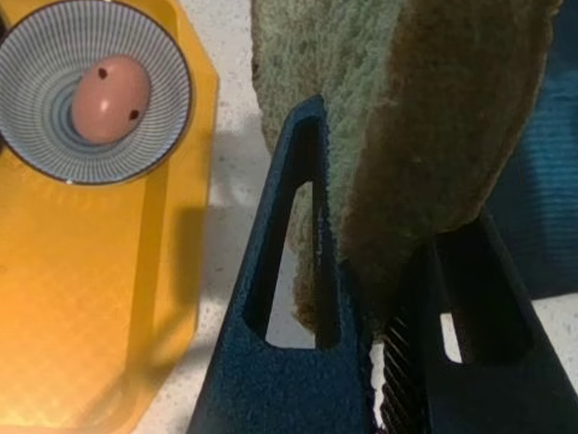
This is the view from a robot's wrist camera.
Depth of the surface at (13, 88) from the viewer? approximately 42.7 cm
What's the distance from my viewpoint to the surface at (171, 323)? approximately 45.5 cm
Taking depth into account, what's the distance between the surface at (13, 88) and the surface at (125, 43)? approximately 6.7 cm
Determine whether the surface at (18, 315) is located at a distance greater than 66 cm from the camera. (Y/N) N
